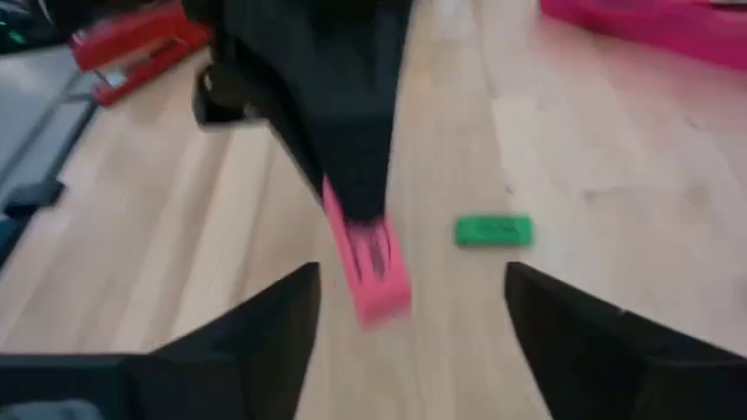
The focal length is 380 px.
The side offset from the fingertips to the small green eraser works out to 0.066 m to the right.
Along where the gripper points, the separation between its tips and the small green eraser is 0.130 m.
